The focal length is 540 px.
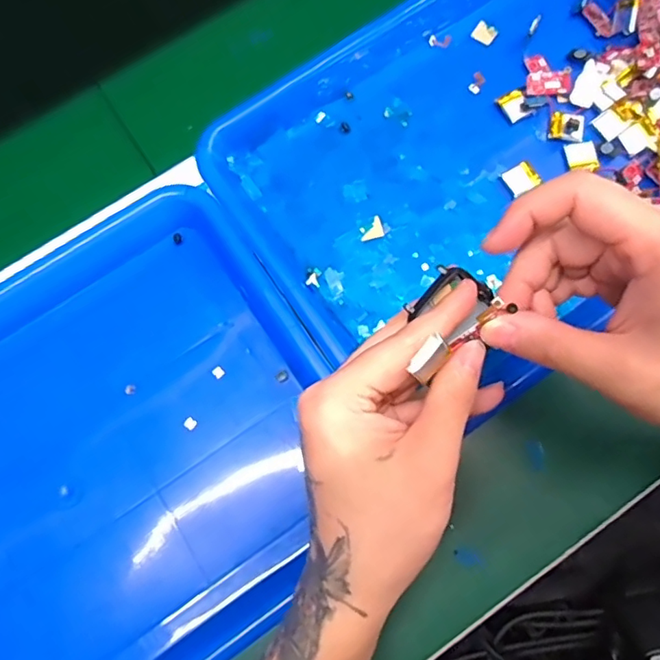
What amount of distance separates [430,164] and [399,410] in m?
0.180

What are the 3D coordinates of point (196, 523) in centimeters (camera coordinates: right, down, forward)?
(-7.6, 11.1, 31.7)

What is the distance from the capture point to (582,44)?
36.7 cm

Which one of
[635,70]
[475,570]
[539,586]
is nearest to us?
[475,570]

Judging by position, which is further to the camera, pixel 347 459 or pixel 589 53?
pixel 589 53

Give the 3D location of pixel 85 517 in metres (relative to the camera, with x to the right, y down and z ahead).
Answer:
(-0.142, 0.109, 0.324)

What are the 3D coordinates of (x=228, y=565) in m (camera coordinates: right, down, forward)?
(-0.058, 0.135, 0.317)

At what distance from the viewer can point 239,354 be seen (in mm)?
337

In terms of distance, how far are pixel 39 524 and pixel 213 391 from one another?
0.413 ft

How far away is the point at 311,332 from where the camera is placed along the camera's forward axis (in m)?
0.314

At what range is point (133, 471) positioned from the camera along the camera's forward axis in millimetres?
325

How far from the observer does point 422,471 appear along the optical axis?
214 millimetres

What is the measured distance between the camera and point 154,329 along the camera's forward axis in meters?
0.348

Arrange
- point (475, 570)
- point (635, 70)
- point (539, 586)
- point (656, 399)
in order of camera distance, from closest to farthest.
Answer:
point (656, 399), point (475, 570), point (635, 70), point (539, 586)

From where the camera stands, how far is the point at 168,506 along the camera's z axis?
0.318 metres

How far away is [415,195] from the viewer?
0.348m

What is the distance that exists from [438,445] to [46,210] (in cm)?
122.1

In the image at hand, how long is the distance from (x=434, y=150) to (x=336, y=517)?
0.251 m

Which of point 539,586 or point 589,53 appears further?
point 539,586

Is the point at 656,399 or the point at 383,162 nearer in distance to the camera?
the point at 656,399

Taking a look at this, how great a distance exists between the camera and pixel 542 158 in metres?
0.349

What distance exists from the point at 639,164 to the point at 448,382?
0.759ft

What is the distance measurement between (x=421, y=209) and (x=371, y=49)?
13.0cm
